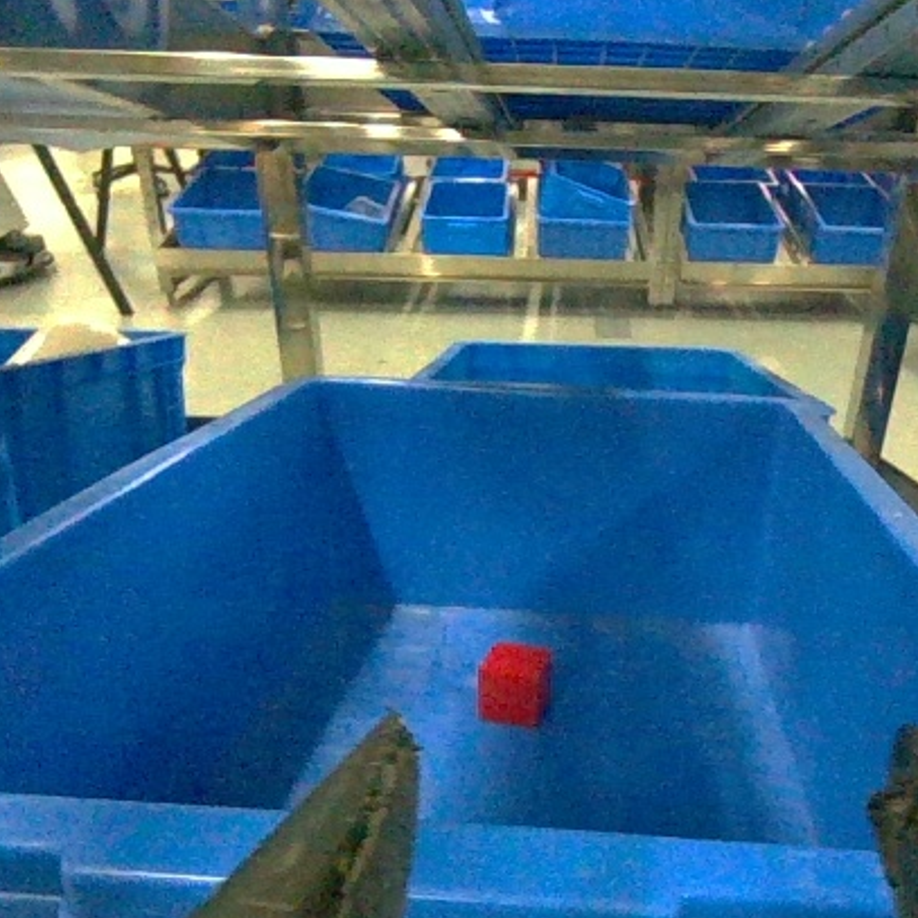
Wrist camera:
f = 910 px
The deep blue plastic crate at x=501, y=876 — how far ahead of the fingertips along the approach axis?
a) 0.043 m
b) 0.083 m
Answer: a)
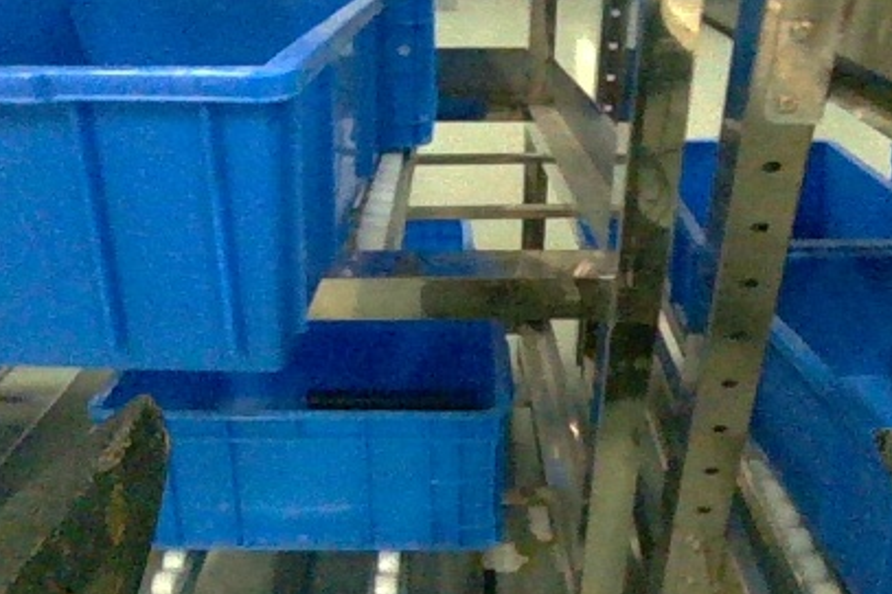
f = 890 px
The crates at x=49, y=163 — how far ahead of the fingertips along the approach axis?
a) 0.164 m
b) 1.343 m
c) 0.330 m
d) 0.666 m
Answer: c)
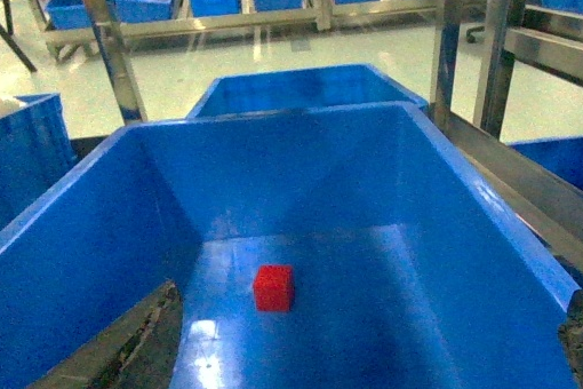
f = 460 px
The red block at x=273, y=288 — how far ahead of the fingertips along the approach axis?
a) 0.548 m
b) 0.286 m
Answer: b)
